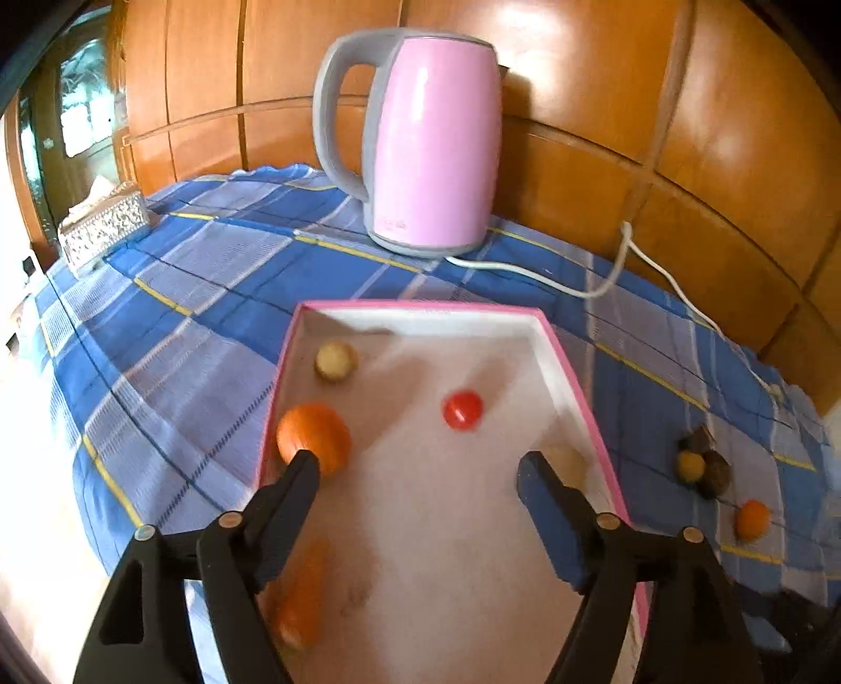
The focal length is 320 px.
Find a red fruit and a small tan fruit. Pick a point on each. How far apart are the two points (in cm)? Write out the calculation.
Red fruit: pixel (463, 411), depth ≈ 18.5 cm
Small tan fruit: pixel (334, 362), depth ≈ 19.8 cm
Difference across the image ≈ 8.4 cm
Depth difference = 19.8 - 18.5 = 1.3 cm
Distance = sqrt(difference across the image^2 + depth difference^2) = sqrt(8.4^2 + 1.3^2) = 8.5 cm
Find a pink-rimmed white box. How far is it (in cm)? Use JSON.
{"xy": [573, 390], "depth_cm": 19.5}
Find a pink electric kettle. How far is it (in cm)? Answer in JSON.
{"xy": [421, 148], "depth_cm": 24.3}
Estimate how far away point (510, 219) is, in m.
0.442
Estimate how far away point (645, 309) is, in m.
0.334
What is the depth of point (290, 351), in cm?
19.4
